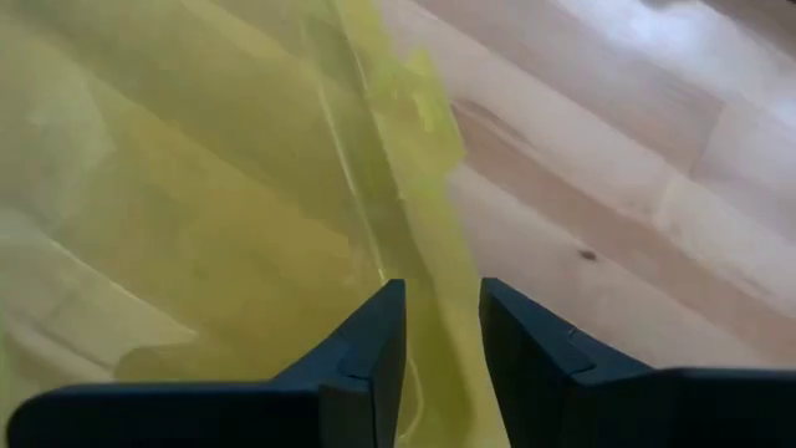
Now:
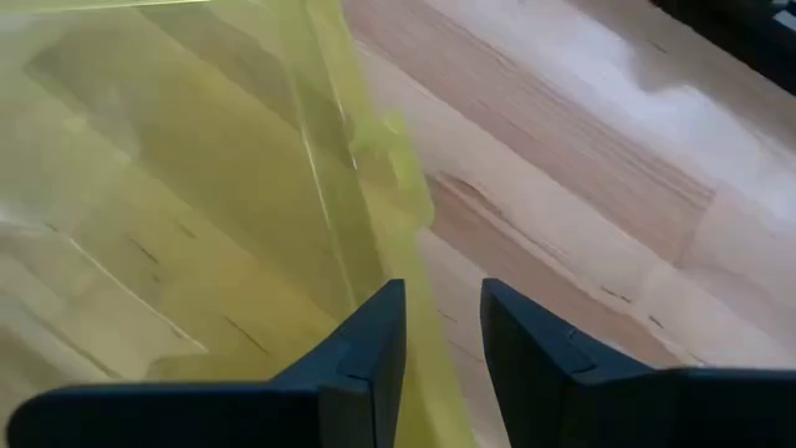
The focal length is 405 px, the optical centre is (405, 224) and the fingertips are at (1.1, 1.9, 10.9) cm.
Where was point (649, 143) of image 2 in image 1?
[658, 59]
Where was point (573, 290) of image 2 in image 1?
[593, 204]
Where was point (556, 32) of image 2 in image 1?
out of view
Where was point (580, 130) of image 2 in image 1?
[590, 49]
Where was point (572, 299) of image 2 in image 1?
[593, 213]
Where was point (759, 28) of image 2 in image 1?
out of view
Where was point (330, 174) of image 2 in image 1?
[344, 109]
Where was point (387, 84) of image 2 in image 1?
[398, 13]
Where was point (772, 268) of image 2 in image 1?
[785, 173]
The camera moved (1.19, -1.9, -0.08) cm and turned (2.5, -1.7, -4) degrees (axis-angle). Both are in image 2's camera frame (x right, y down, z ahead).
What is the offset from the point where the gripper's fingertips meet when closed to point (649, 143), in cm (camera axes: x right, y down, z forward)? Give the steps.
Match in image 1: (658, 59)
Lens distortion: small
Without the rotation = (658, 59) rotated by (-2.5, 1.7, 4) degrees = (681, 95)
Shift in y = 95 - 143 = -48 px
Pixels from centre = 95 - 224 = -129 px
Depth = (focal length * move down - pixels from centre * move ahead) / shift = (405 * (-1.9) - (-129) * (-0.08)) / (-48) = (-769.5 - 10.32) / (-48) = -779.82 / (-48) = 16.2 cm
Right of the camera: about 9.9 cm
Down from the camera: about -3.3 cm
Offset = (right, down, depth) - fingertips = (9.9, -3.3, 16.2) - (1.1, 1.9, 10.9) = (8.8, -5.2, 5.3) cm
Between the fingers? no
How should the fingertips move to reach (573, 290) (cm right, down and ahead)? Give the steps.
Match in image 1: (593, 204)
Lens distortion: small
Without the rotation = (593, 204) rotated by (-2.5, 1.7, 4) degrees = (608, 235)
Shift in y = 235 - 290 = -55 px
Pixels from centre = 235 - 224 = 11 px
Depth = (focal length * move down - pixels from centre * move ahead) / shift = (405 * (-1.9) - 11 * (-0.08)) / (-55) = (-769.5 - (-0.88)) / (-55) = -768.62 / (-55) = 14.0 cm
Right of the camera = (x - centre x) * depth / focal length = (573 - 405) * 14.0 / 405 = 5.8 cm
Down from the camera = (y - centre y) * depth / focal length = (290 - 224) * 14.0 / 405 = 2.3 cm
Offset = (right, down, depth) - fingertips = (5.8, 2.3, 14.0) - (1.1, 1.9, 10.9) = (4.7, 0.4, 3.1) cm
Between the fingers? no
